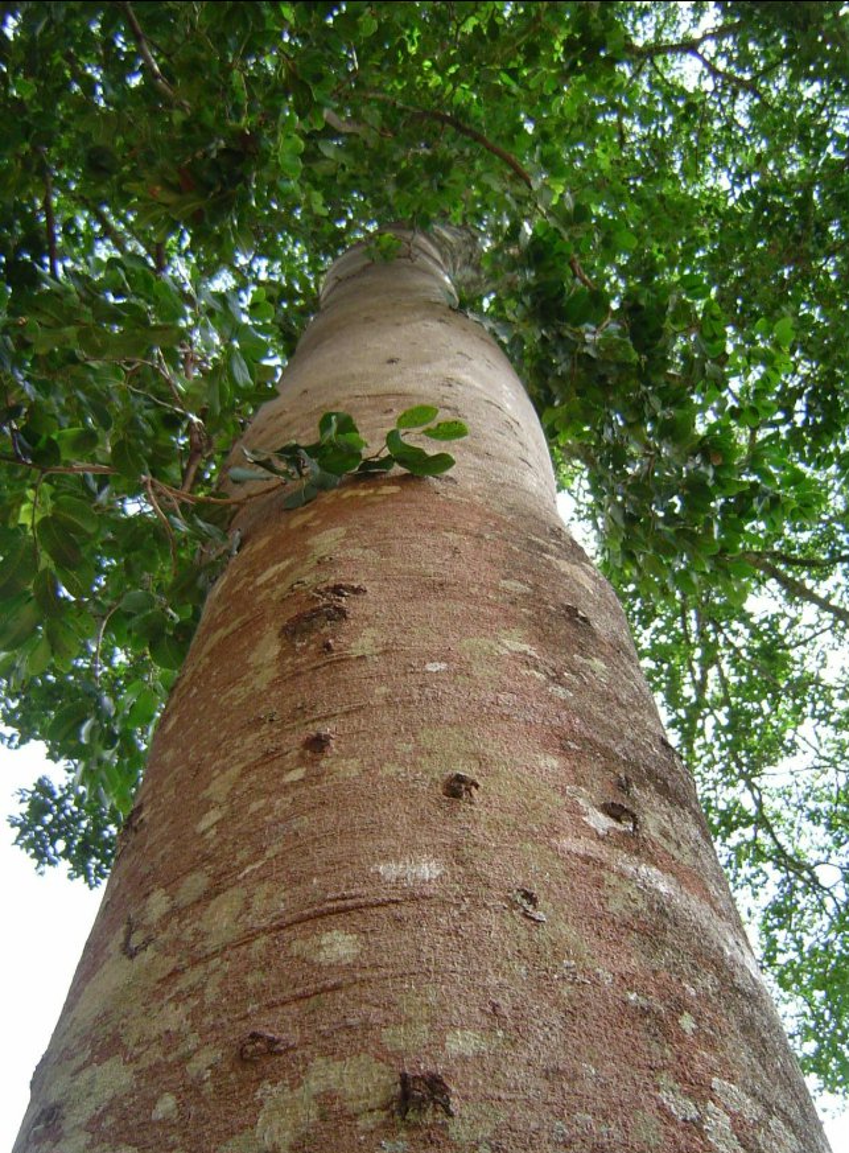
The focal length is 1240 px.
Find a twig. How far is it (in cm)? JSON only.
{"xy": [49, 217], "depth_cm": 389.0}
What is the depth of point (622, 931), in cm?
171.6
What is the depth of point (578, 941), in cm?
167.6
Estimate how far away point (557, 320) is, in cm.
419.0
